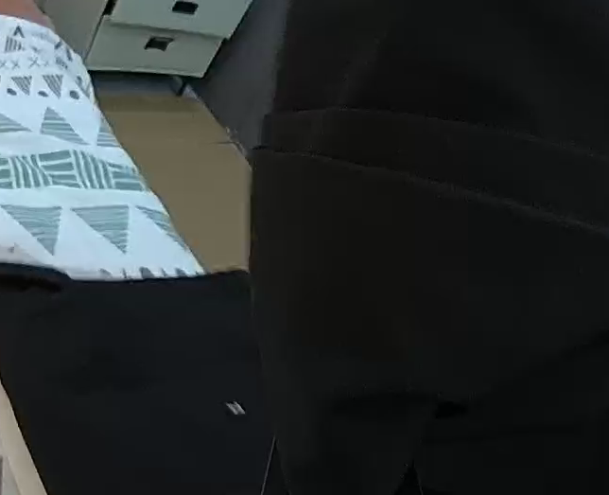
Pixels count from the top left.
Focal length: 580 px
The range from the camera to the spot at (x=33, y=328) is 36.4 centimeters.
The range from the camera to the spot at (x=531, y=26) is 7.3 centimeters.
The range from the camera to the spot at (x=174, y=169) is 150.1 centimeters.
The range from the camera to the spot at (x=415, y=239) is 7.9 centimeters.
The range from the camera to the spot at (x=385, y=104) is 8.0 centimeters.
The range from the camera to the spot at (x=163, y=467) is 35.0 centimeters.
